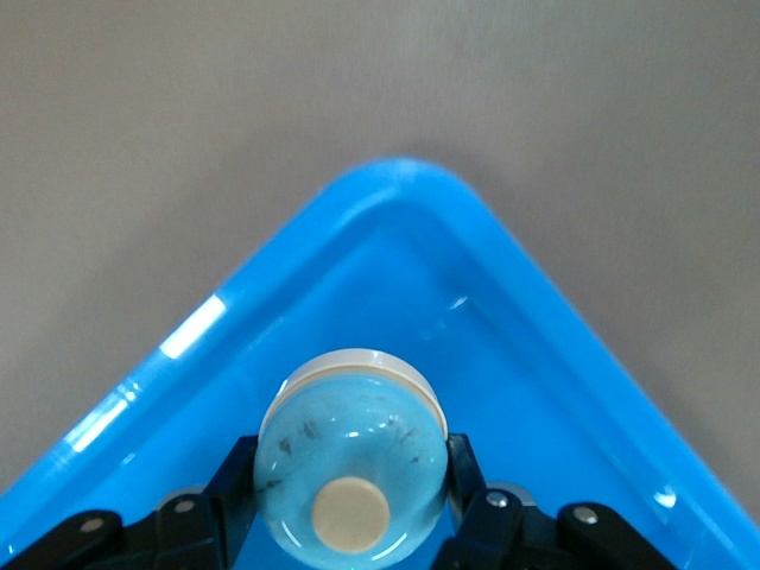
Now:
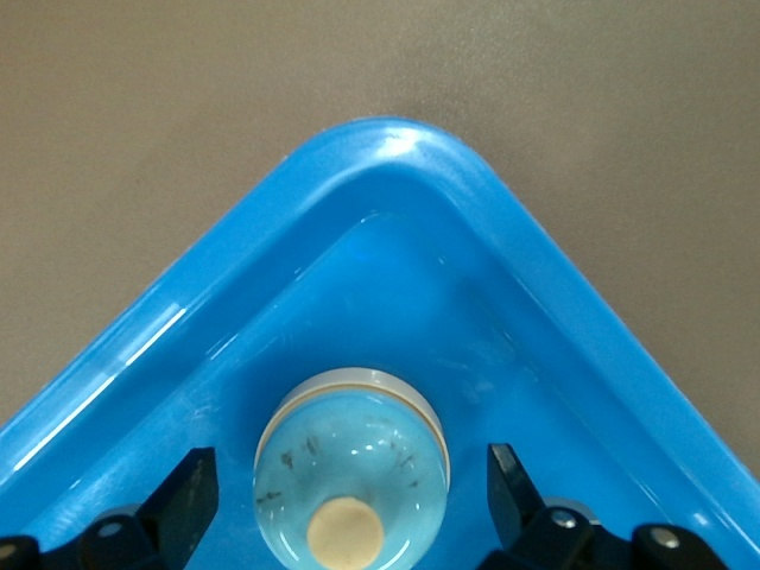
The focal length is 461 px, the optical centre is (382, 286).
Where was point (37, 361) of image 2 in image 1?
[116, 344]
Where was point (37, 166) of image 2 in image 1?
[114, 188]
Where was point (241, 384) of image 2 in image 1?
[280, 361]
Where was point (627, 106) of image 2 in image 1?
[589, 136]
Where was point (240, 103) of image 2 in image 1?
[276, 136]
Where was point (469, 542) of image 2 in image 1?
hidden
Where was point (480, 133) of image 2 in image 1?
[469, 159]
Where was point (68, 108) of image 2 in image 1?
[138, 141]
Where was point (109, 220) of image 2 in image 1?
[172, 231]
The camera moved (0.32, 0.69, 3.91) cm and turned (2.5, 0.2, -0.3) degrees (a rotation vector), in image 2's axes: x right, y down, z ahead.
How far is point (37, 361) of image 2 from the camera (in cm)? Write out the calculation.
In image 1: (116, 344)
Lens distortion: small
With the camera's turn undone = (116, 344) rotated by (-2.5, -0.2, 0.3) degrees = (112, 363)
Shift in x = 112 − 37 = 75 px
Pixels from centre = 112 − 382 = -270 px
Depth = (focal length × move right − pixels from centre × move ahead) / shift = (461 × 0.32 − (-270) × 3.91) / 75 = (147.52 − (-1055.7)) / 75 = 1203.22 / 75 = 16.0 cm
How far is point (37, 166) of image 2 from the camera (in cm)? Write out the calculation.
In image 1: (114, 188)
Lens distortion: small
With the camera's turn undone = (114, 188) rotated by (-2.5, -0.2, 0.3) degrees = (115, 207)
Shift in x = 115 − 37 = 78 px
Pixels from centre = 115 − 382 = -267 px
Depth = (focal length × move right − pixels from centre × move ahead) / shift = (461 × 0.32 − (-267) × 3.91) / 78 = (147.52 − (-1043.97)) / 78 = 1191.49 / 78 = 15.3 cm
